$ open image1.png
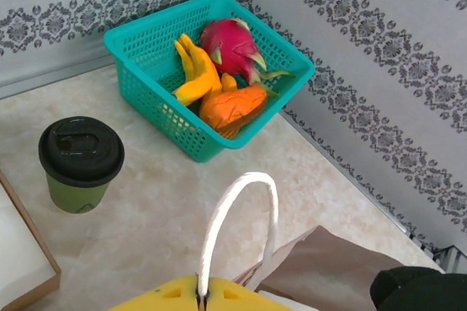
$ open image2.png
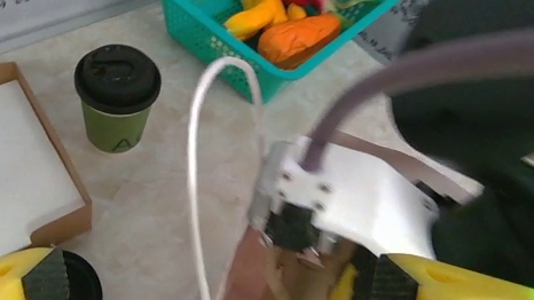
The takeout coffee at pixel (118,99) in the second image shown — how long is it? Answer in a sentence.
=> A ruler laid along the takeout coffee at pixel (118,99) in the second image shown would read about 12.4 centimeters.
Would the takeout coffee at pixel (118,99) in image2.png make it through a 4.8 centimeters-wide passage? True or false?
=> false
